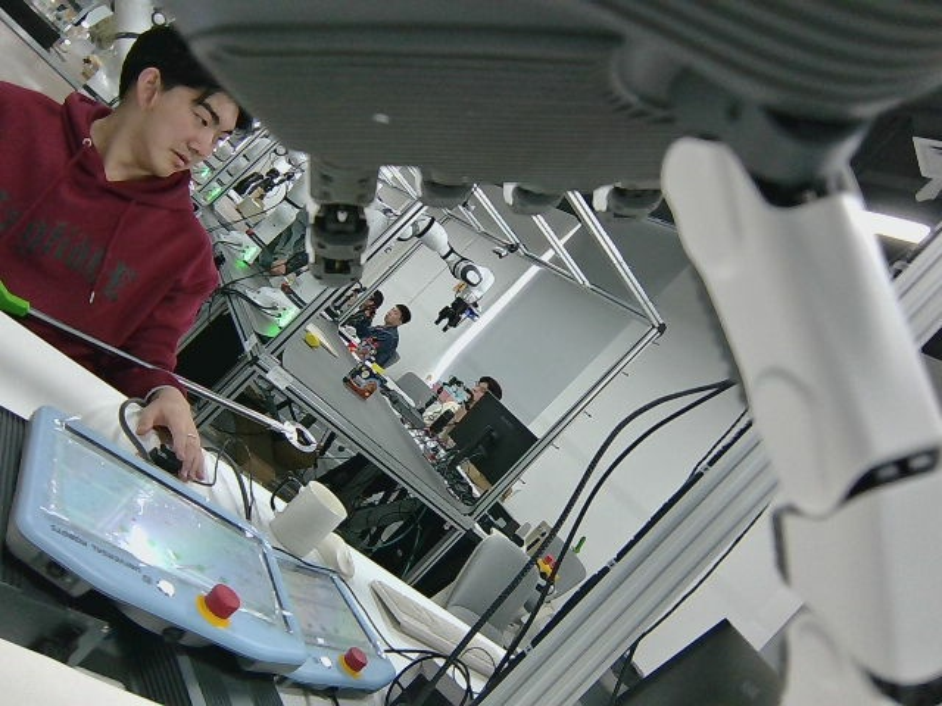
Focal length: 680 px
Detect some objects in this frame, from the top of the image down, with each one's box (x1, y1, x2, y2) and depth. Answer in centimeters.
- white cup: [269, 481, 347, 557], 110.5 cm
- white cup: [316, 532, 355, 580], 119.5 cm
- white keyboard: [369, 580, 505, 675], 128.6 cm

